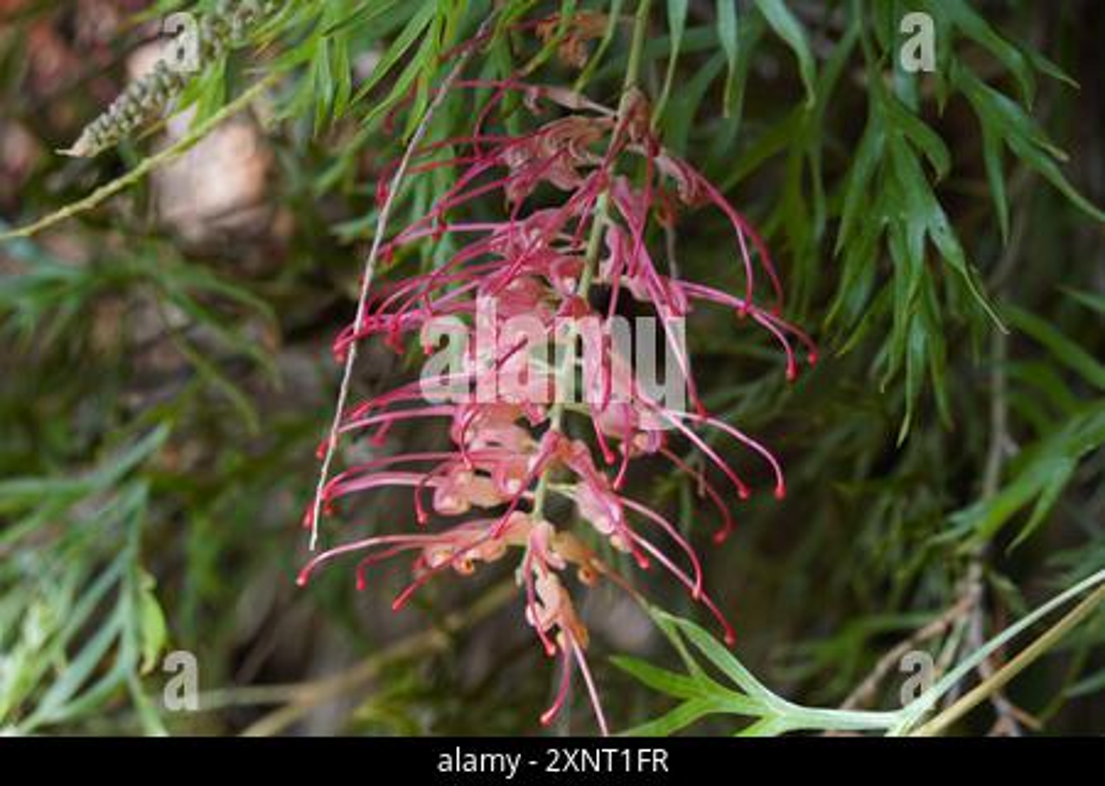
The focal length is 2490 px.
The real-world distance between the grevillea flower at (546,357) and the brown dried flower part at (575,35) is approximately seven centimetres.
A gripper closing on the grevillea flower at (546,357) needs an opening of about ten centimetres.
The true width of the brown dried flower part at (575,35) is one centimetre.
